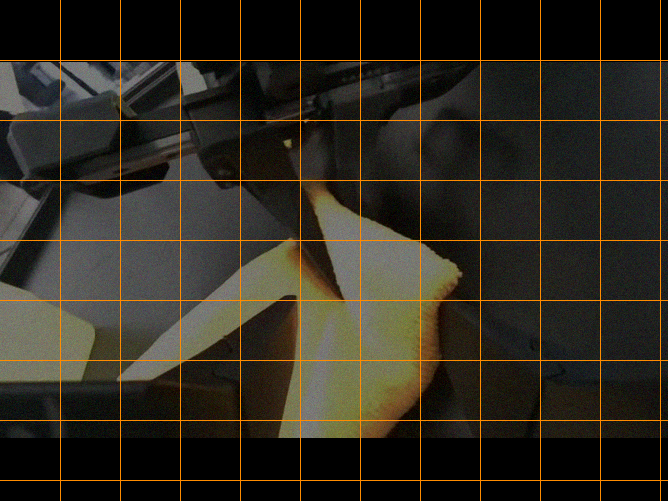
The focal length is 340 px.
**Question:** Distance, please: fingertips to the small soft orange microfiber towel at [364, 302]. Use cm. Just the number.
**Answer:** 1.3

